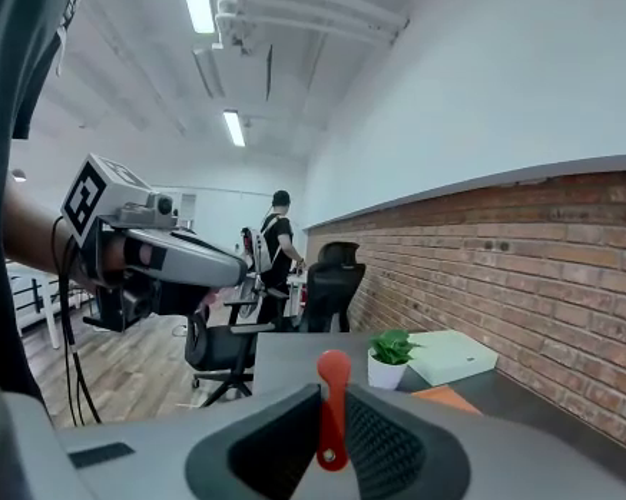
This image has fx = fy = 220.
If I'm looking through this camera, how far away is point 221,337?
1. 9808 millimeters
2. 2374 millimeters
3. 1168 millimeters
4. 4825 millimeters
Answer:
3
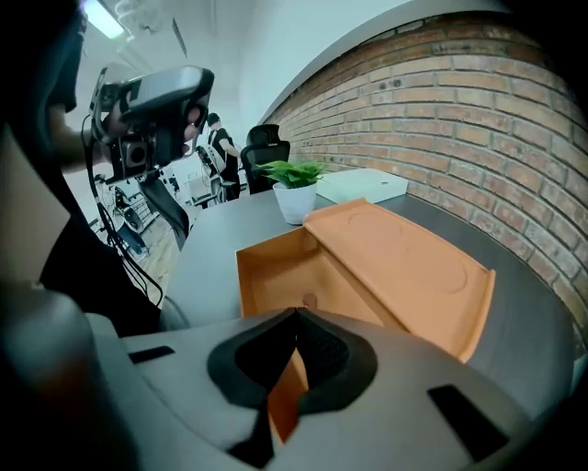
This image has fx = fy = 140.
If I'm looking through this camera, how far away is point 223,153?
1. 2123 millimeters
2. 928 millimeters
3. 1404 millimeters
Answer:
3
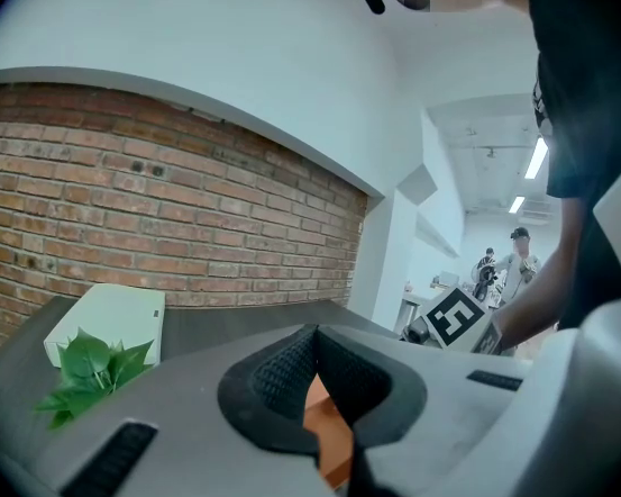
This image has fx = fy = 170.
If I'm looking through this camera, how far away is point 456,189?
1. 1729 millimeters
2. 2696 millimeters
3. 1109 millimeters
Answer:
2
